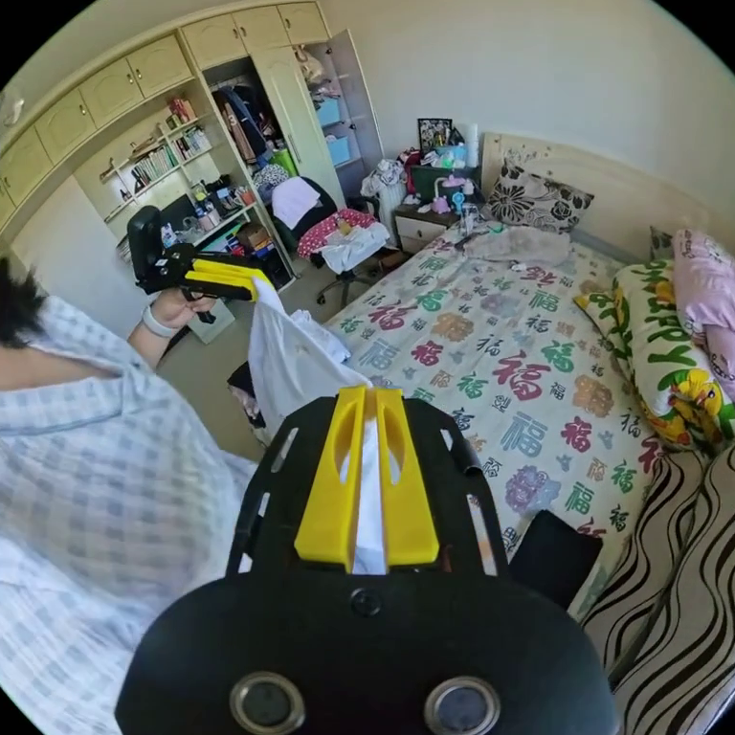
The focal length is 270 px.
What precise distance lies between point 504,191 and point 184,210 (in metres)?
2.27

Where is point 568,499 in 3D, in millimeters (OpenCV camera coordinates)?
(569, 355, 564)

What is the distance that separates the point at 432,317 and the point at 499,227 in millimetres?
812

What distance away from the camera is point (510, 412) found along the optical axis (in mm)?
762

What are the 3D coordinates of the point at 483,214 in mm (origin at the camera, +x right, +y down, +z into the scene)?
(695, -944, 1417)

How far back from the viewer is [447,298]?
1139 mm

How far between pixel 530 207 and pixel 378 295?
1000 millimetres

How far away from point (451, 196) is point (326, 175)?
44.43 inches

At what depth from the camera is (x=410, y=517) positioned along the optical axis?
0.06 meters

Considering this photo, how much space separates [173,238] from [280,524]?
2.35 meters

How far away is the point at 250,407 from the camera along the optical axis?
3.009ft

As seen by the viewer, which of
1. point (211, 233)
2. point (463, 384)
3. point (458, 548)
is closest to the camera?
point (458, 548)

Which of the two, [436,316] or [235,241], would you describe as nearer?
[436,316]

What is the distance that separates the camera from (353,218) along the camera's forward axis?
1602 mm

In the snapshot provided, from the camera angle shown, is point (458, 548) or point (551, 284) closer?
point (458, 548)

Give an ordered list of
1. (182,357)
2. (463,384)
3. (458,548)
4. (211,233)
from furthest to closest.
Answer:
(182,357) > (211,233) > (463,384) > (458,548)

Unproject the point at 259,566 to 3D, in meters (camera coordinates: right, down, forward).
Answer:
(-0.026, 0.046, 0.049)

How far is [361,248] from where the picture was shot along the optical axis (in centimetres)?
148.2

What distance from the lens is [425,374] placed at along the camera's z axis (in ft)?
3.04

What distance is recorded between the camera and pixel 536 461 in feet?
2.14

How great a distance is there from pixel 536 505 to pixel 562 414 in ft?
1.01

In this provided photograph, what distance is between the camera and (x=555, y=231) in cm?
116.3
